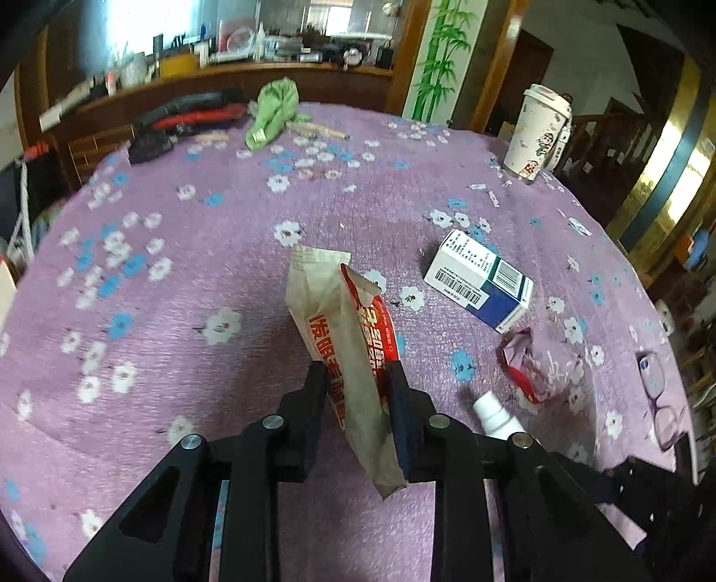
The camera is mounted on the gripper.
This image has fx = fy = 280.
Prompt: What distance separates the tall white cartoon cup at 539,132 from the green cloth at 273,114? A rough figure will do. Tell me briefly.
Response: approx 0.43 metres

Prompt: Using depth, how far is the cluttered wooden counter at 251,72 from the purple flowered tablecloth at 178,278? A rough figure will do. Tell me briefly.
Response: approx 0.58 metres

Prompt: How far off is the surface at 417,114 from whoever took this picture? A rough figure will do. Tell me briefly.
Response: 0.72 metres or so.

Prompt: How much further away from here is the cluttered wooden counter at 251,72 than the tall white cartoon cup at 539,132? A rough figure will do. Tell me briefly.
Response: Something like 0.11 metres.

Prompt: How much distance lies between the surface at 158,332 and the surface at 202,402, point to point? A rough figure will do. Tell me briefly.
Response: About 0.06 metres apart.

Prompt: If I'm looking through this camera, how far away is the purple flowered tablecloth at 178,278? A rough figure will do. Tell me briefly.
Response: It's about 0.17 metres away.

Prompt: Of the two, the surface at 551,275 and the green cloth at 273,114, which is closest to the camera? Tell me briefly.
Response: The closer one is the surface at 551,275.

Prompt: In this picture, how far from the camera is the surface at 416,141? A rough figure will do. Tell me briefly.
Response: It's roughly 0.40 metres from the lens.

